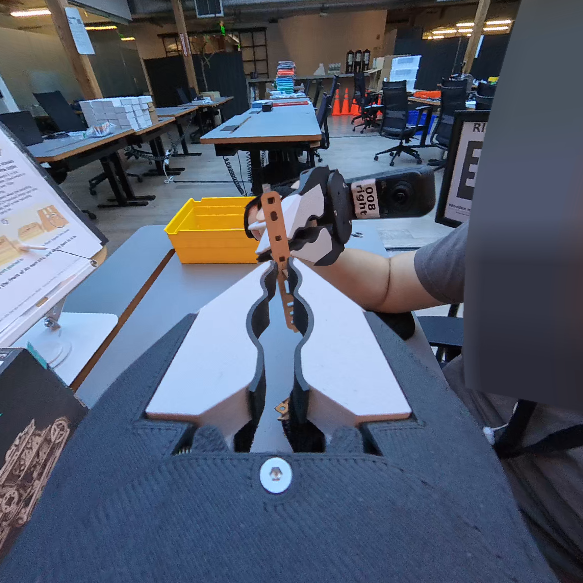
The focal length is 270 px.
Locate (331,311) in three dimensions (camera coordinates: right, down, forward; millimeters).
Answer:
(14, 7, 97)

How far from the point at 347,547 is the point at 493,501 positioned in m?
0.030

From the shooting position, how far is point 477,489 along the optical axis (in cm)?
5.3

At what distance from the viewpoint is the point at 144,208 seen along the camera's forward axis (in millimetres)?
3004

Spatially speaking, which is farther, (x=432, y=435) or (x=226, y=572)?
(x=432, y=435)

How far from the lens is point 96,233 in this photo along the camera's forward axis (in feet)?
1.603

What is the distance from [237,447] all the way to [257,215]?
29.6 cm

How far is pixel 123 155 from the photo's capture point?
428.2 cm

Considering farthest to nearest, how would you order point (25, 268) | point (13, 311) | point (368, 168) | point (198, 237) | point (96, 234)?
point (368, 168), point (198, 237), point (96, 234), point (25, 268), point (13, 311)

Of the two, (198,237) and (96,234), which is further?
(198,237)

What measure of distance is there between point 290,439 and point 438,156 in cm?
494.7

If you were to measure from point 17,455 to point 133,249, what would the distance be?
23.86 inches

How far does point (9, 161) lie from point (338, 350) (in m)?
0.556

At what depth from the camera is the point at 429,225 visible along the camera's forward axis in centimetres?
250.5

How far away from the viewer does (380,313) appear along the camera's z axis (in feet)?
1.701

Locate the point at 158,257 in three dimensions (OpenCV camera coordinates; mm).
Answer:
(-363, -95, 730)

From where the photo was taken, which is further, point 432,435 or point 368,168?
point 368,168

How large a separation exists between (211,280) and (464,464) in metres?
0.632

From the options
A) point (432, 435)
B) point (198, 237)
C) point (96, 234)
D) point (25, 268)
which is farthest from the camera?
point (198, 237)

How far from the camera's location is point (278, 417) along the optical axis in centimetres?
35.9

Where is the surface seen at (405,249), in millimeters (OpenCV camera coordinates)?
(916, -348, 2212)

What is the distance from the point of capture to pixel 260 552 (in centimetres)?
4.2

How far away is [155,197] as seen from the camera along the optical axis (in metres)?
3.193
